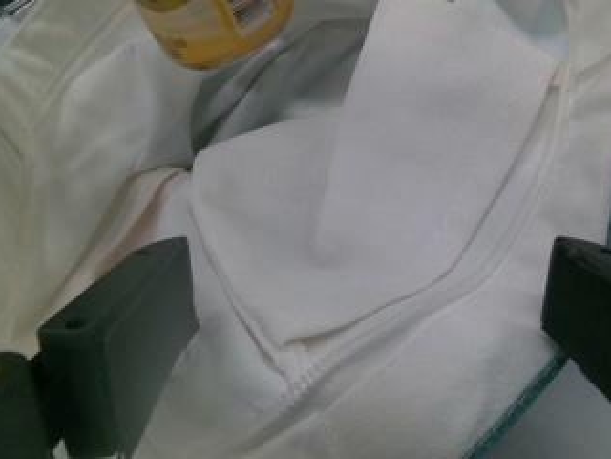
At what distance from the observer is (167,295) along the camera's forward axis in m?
0.083

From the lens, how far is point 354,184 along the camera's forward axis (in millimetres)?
156

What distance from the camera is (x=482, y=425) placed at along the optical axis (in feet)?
0.279

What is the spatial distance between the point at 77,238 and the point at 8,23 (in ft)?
1.388

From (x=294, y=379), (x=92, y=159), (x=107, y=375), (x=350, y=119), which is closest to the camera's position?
(x=107, y=375)

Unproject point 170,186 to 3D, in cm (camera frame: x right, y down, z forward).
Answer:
(-6.1, -2.0, 19.3)

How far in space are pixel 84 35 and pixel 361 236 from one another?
180 millimetres

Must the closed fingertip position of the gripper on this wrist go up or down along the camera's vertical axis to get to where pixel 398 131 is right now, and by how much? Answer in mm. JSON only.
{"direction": "up", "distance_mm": 43}

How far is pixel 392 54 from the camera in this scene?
15.9 cm

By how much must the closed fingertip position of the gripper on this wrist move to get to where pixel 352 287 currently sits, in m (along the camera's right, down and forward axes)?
(-0.001, 0.012, 0.016)

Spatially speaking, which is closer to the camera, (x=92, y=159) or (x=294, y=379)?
(x=294, y=379)

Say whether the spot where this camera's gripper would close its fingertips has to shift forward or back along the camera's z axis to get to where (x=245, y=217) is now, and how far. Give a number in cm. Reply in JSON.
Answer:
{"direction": "forward", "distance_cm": 3.9}

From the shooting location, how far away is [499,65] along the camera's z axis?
14.5 cm

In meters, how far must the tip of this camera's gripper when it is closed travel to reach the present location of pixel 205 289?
0.044

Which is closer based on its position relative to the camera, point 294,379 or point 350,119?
point 294,379

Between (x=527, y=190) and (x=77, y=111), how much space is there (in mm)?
199

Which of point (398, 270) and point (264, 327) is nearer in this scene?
point (264, 327)

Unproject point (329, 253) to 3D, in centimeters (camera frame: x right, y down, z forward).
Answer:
(0.9, 0.8, 14.7)

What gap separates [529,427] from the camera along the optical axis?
133 mm

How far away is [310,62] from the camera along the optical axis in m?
0.237

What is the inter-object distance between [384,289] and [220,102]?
14.2 centimetres

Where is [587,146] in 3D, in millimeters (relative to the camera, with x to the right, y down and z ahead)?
(85, -25, 119)

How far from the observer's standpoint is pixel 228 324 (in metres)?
0.095

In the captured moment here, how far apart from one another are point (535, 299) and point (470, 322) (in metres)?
0.017

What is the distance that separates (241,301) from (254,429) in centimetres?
2.8

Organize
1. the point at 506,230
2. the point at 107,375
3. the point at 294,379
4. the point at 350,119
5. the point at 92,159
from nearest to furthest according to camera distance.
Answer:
the point at 107,375 < the point at 294,379 < the point at 506,230 < the point at 350,119 < the point at 92,159

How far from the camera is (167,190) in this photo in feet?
0.631
